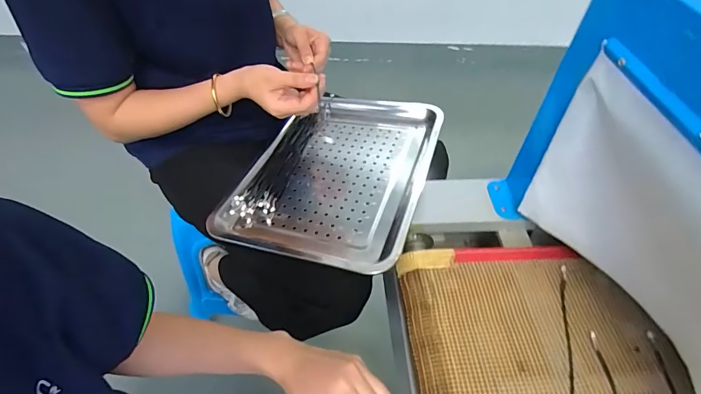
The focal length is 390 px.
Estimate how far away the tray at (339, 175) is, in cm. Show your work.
Opposite edges: (213, 210), (400, 256)
Physical size ≈ 32.4 cm
Apparent size = sqrt((400 - 213)^2 + (256 - 210)^2) = 193 px
Distance from the camera = focal length * physical size / apparent size = 390 * 32.4 / 193 = 65.5 cm
